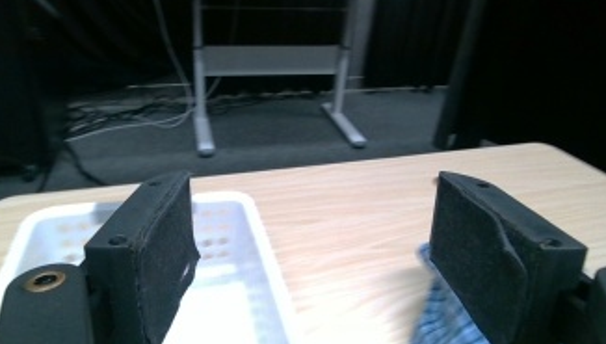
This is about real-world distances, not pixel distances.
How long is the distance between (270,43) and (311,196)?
178.7 centimetres

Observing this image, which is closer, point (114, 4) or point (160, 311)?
point (160, 311)

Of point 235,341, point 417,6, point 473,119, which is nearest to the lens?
point 235,341

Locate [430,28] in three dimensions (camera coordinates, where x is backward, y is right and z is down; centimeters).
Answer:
(-258.0, 78.9, -89.2)

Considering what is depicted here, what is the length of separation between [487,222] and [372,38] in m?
2.64

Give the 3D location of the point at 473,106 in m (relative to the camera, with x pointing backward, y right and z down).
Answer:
(-1.503, 0.614, -0.235)

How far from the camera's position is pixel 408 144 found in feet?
6.98

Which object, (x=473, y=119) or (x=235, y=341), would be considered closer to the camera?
(x=235, y=341)

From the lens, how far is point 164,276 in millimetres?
80

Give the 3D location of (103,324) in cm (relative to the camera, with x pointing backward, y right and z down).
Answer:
(-6.6, -3.4, 2.6)

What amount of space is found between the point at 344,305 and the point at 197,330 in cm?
12.5

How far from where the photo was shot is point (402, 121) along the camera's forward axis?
2.37m

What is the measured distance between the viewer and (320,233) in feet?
1.41

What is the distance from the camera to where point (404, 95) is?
9.140ft

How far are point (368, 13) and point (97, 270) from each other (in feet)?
8.73

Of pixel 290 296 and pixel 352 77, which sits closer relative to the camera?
pixel 290 296

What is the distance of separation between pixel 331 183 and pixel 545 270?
453 mm

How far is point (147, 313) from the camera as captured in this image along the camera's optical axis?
0.07m

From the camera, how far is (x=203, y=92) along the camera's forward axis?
2015 millimetres

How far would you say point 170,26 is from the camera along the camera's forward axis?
6.698 feet

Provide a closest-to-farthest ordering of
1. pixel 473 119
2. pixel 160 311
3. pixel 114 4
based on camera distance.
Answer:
pixel 160 311 → pixel 473 119 → pixel 114 4

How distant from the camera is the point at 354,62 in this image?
264.7 cm

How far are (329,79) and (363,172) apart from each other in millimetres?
2134
